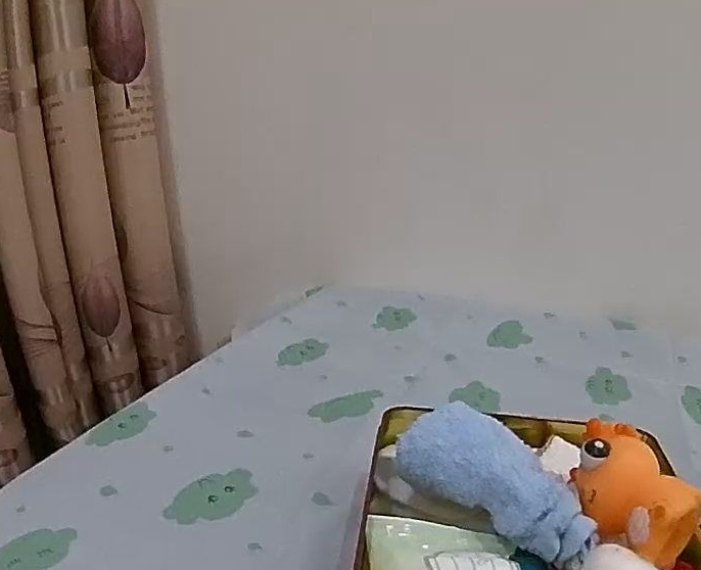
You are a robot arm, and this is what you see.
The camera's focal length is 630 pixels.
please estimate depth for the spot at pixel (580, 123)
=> The camera is 635 mm from the spot at pixel (580, 123).
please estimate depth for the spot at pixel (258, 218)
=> The camera is 848 mm from the spot at pixel (258, 218).
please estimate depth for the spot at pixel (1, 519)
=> The camera is 347 mm from the spot at pixel (1, 519).
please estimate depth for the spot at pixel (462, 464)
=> The camera is 290 mm from the spot at pixel (462, 464).
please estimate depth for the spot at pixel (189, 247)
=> The camera is 913 mm from the spot at pixel (189, 247).
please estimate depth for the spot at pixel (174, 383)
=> The camera is 529 mm from the spot at pixel (174, 383).
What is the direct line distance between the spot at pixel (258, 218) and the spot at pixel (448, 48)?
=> About 342 mm, straight-line.
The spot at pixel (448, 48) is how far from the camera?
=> 670 mm or so.
